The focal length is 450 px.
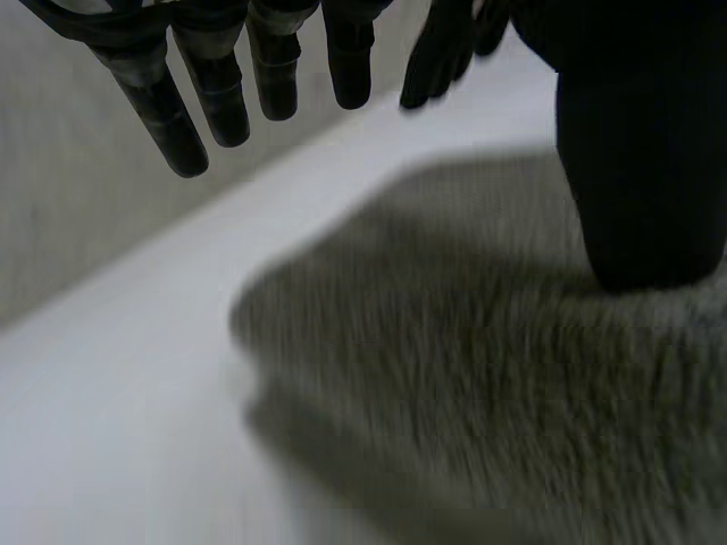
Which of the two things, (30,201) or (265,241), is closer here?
(265,241)

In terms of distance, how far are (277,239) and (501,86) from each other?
306mm

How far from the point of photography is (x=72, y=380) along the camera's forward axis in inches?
13.30

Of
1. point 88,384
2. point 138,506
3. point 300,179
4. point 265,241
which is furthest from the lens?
point 300,179

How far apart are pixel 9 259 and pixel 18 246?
0.018m

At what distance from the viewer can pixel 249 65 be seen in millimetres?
616

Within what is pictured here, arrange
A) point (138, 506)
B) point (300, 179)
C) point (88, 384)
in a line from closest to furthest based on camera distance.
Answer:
1. point (138, 506)
2. point (88, 384)
3. point (300, 179)

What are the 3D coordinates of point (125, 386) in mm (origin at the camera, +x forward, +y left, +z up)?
(296, 160, -74)

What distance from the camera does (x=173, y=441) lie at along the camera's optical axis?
228 millimetres

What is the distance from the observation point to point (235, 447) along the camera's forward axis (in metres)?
0.207

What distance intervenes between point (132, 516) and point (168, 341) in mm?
144

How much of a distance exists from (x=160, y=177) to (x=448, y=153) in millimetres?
407

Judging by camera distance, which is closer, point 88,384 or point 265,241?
point 88,384

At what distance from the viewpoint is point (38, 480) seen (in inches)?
9.78

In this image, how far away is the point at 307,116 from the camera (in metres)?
0.684

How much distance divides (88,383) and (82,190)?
0.336 m

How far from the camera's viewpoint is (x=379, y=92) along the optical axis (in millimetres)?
735

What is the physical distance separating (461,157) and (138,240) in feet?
1.499

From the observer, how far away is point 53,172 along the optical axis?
536 millimetres

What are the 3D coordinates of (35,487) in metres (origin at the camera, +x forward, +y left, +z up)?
(0.244, 0.181, -0.117)

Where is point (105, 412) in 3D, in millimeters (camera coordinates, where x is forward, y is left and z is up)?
(279, 164, -86)

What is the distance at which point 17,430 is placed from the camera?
1.005 ft
